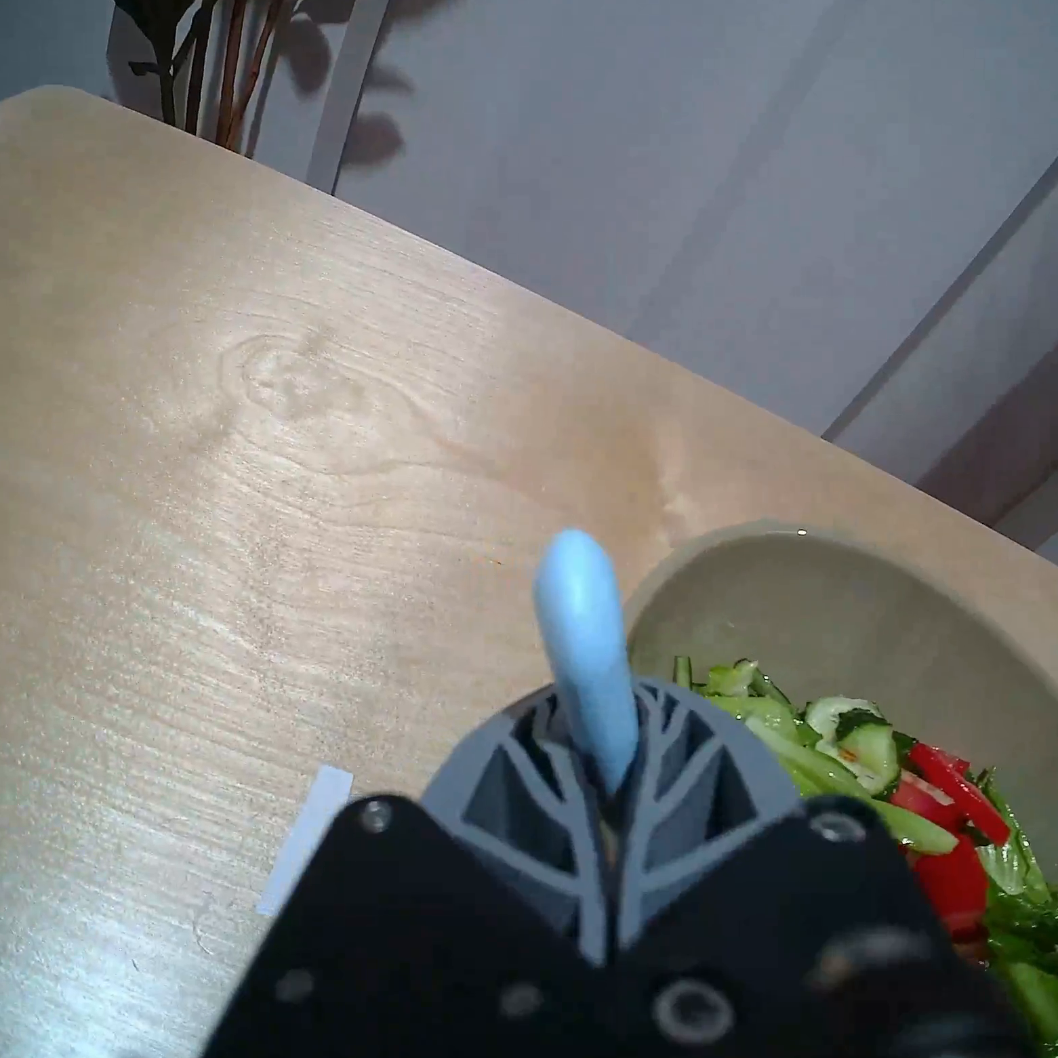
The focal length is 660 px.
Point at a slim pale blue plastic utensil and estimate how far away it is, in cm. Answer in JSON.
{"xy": [580, 617], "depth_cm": 8.9}
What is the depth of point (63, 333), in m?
0.24
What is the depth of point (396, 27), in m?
1.22
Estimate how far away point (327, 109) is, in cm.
118.5
